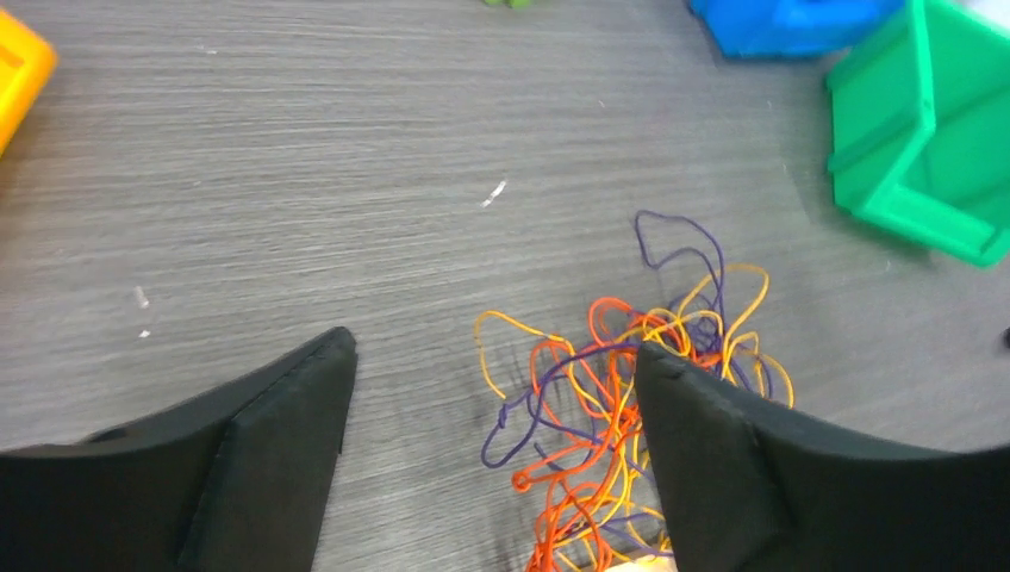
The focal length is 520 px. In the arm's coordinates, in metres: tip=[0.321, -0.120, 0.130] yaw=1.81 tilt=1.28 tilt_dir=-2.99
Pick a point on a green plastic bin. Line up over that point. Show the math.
Green plastic bin: pixel (920, 82)
Spot straight below the gripper: (430, 413)
Error right in the picture ≈ 0.303 m
Error up in the picture ≈ 0.218 m
Picture right, in the arm's axes = (cos(yaw), sin(yaw)) = (cos(1.81), sin(1.81)) = (-0.237, 0.972)
Picture up, in the arm's axes = (-sin(yaw), cos(yaw)) = (-0.972, -0.237)
Move = error right × picture right + error up × picture up = 0.303 × (-0.237, 0.972) + 0.218 × (-0.972, -0.237) = (-0.284, 0.243) m
Target = tip + move = (0.321, -0.120) + (-0.284, 0.243) = (0.037, 0.123) m
Length of the move = √((-0.284)² + 0.243²) = 0.374 m
Lined up before the move (within 0.02 m)? 0.374 ≥ 0.02, so no
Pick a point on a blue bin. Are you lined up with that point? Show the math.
Blue bin: pixel (762, 29)
Spot straight below the gripper: (430, 413)
Error right in the picture ≈ 0.215 m
Error up in the picture ≈ 0.272 m
Picture right, in the arm's axes = (cos(yaw), sin(yaw)) = (cos(1.81), sin(1.81)) = (-0.237, 0.972)
Picture up, in the arm's axes = (-sin(yaw), cos(yaw)) = (-0.972, -0.237)
Move = error right × picture right + error up × picture up = 0.215 × (-0.237, 0.972) + 0.272 × (-0.972, -0.237) = (-0.315, 0.145) m
Target = tip + move = (0.321, -0.120) + (-0.315, 0.145) = (0.006, 0.025) m
Length of the move = √((-0.315)² + 0.145²) = 0.347 m
Lined up (within 0.02 m)? 0.347 ≥ 0.02, so no
